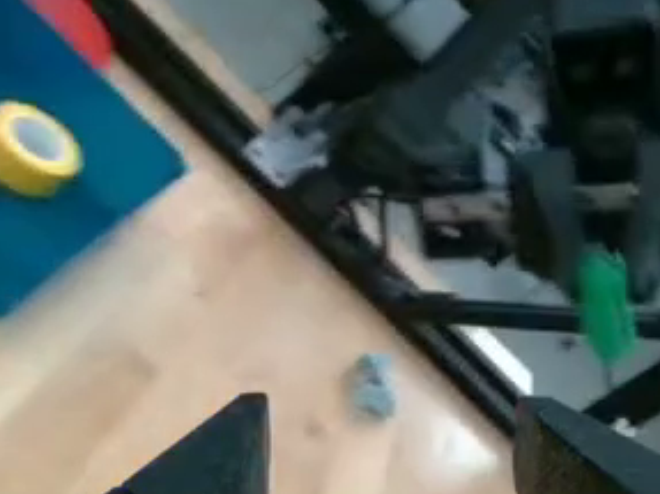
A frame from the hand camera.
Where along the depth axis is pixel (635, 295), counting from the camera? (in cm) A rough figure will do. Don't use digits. twenty-eight centimetres
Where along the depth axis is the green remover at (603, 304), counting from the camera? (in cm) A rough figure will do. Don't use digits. twenty-six centimetres
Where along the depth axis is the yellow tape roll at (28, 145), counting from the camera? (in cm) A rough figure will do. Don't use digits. forty-seven centimetres
